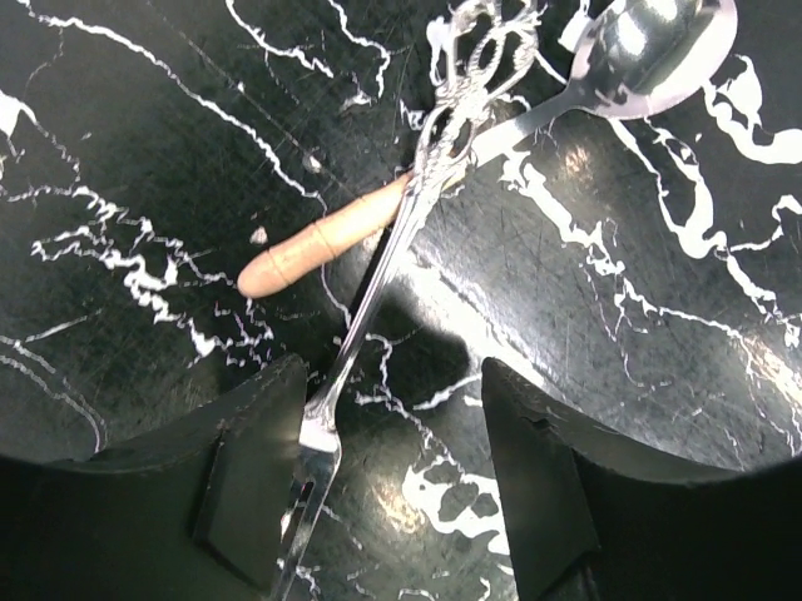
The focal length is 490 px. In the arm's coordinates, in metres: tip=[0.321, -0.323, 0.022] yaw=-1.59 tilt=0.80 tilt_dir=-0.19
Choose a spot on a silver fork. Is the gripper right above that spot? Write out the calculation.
Silver fork: at (390, 262)
Going straight down, the gripper lands at: (391, 362)
Error right in the picture ~ -0.002 m
Error up in the picture ~ 0.032 m
Picture right, in the arm's axes = (cos(yaw), sin(yaw)) = (cos(-1.59), sin(-1.59)) = (-0.019, -1.000)
Picture up, in the arm's axes = (-sin(yaw), cos(yaw)) = (1.000, -0.019)
Move = error right * picture right + error up * picture up = -0.002 * (-0.019, -1.000) + 0.032 * (1.000, -0.019) = (0.032, 0.001) m
Goal = tip + move = (0.321, -0.323) + (0.032, 0.001) = (0.353, -0.322) m
Length of the move = sqrt(0.032**2 + 0.001**2) = 0.032 m
Lined up (within 0.02 m)? 0.032 >= 0.02, so no
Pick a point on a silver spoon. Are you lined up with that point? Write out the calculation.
Silver spoon: at (639, 50)
Going straight down, the gripper lands at: (391, 362)
Error right in the picture ~ 0.078 m
Error up in the picture ~ 0.102 m
Picture right, in the arm's axes = (cos(yaw), sin(yaw)) = (cos(-1.59), sin(-1.59)) = (-0.019, -1.000)
Picture up, in the arm's axes = (-sin(yaw), cos(yaw)) = (1.000, -0.019)
Move = error right * picture right + error up * picture up = 0.078 * (-0.019, -1.000) + 0.102 * (1.000, -0.019) = (0.101, -0.080) m
Goal = tip + move = (0.321, -0.323) + (0.101, -0.080) = (0.422, -0.403) m
Length of the move = sqrt(0.101**2 + (-0.080)**2) = 0.129 m
Lined up (within 0.02 m)? 0.129 >= 0.02, so no
